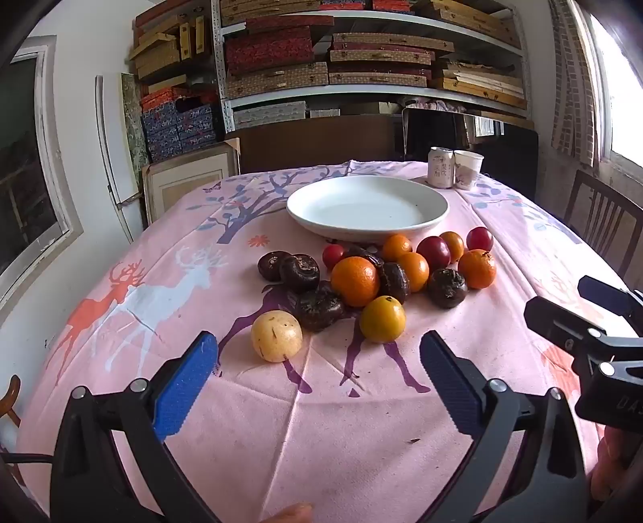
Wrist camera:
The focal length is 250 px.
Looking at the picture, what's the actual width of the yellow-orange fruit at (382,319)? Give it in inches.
About 1.5 in.
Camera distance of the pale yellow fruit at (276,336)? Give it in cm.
About 17.6 cm.
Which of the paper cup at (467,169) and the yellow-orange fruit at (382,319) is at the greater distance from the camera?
The paper cup.
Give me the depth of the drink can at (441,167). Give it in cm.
About 47.4 cm.
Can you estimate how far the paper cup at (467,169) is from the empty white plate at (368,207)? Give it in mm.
About 279 mm.
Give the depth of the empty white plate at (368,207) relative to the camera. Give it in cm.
About 40.7 cm.
